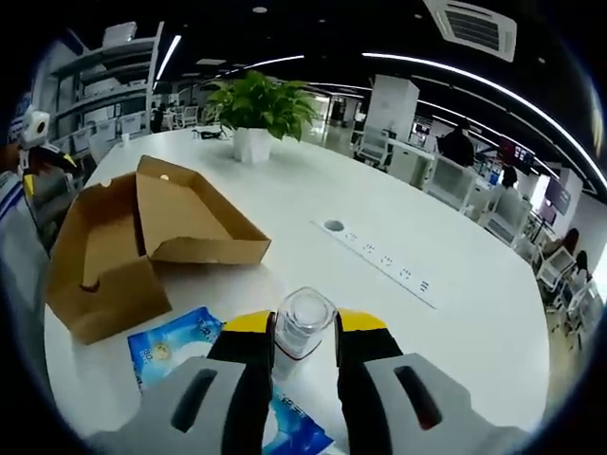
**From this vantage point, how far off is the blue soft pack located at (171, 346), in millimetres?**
Roughly 127 millimetres.

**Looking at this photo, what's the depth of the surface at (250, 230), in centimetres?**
Close to 29.2 centimetres.

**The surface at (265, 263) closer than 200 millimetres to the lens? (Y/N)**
N

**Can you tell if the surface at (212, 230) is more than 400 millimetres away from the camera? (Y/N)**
N

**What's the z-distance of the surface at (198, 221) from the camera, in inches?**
11.6 inches.

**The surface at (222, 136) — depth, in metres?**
Estimated at 1.045 metres.

